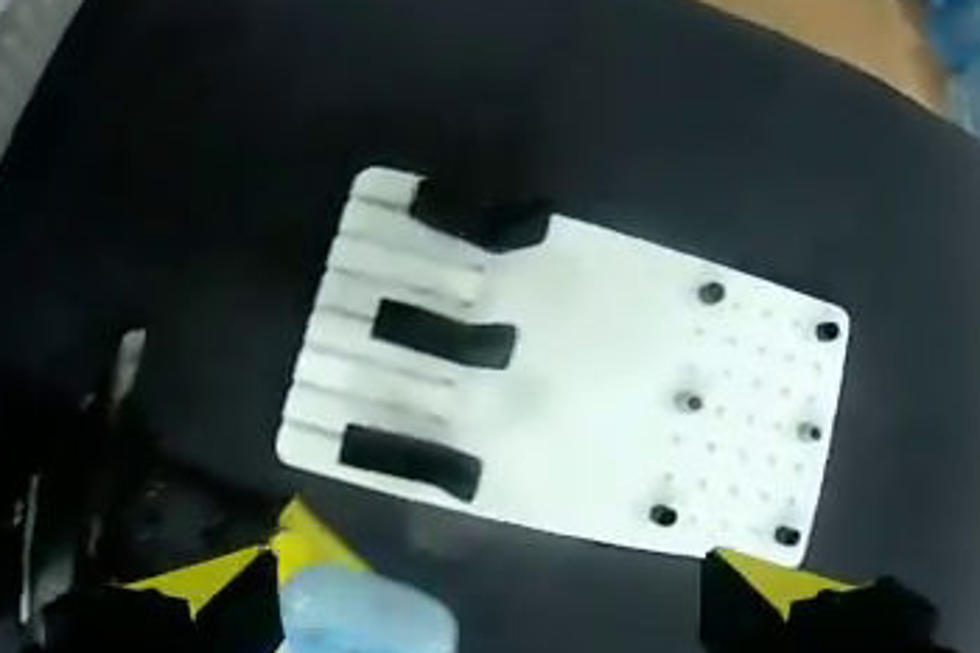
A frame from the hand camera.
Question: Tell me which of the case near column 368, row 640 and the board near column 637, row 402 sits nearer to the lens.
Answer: It looks like the case is nearer.

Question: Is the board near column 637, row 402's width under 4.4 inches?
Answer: no

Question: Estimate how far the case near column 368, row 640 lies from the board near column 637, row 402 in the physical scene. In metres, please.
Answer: Close to 0.197 metres.

